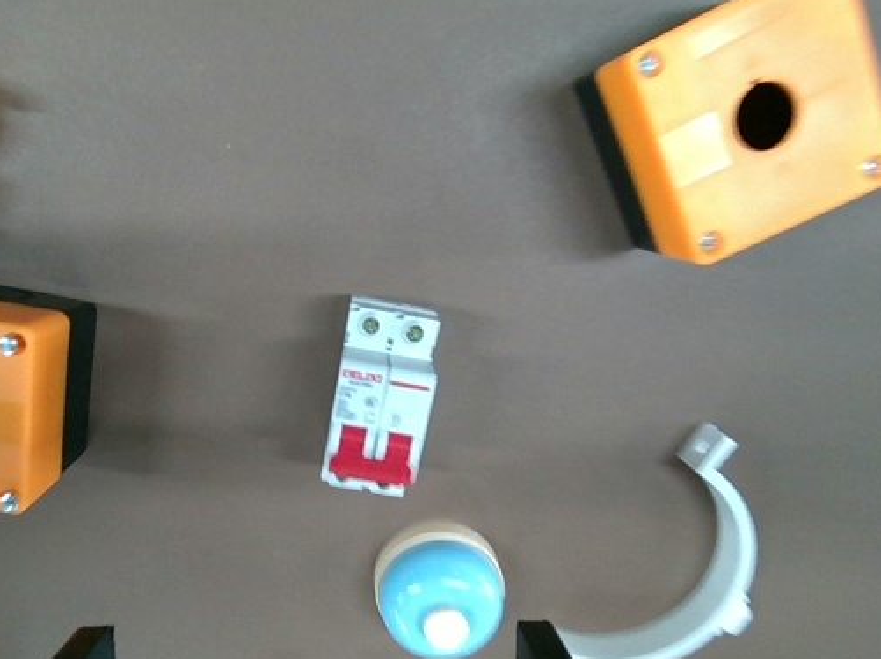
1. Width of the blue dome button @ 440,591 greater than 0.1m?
no
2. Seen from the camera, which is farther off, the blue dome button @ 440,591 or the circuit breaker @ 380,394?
The blue dome button, I'd say.
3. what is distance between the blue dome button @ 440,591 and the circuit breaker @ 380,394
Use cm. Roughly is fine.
Estimated: 11cm.
